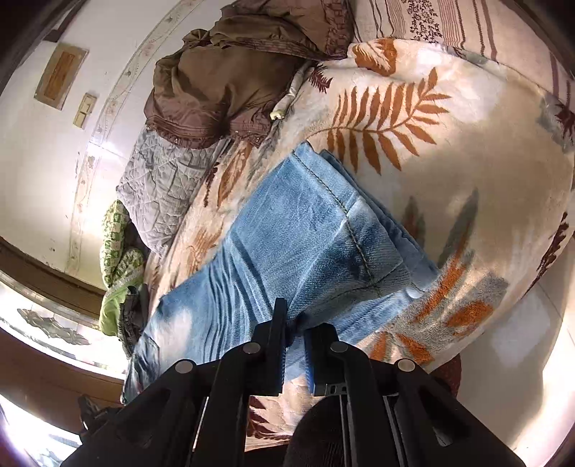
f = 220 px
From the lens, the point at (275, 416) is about 17cm away.
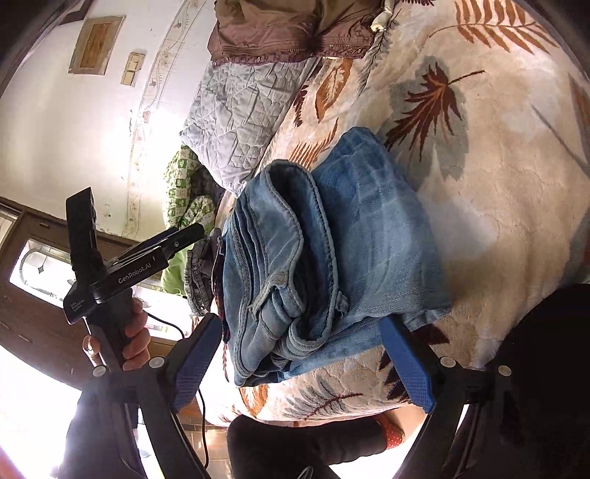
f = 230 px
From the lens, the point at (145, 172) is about 96cm away.
